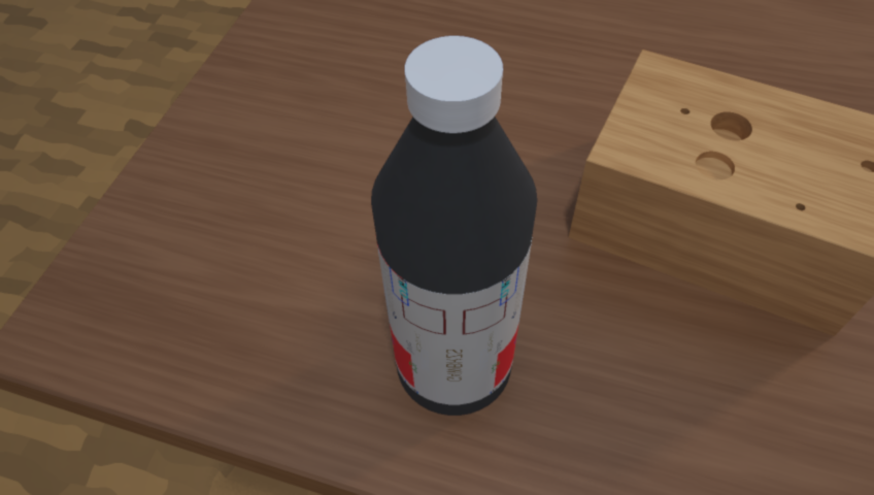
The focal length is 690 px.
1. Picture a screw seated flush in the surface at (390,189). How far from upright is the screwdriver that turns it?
about 65°
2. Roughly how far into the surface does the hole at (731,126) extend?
about 1.4 cm
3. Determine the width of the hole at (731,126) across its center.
about 2.2 cm
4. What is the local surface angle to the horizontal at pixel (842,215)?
about 0°
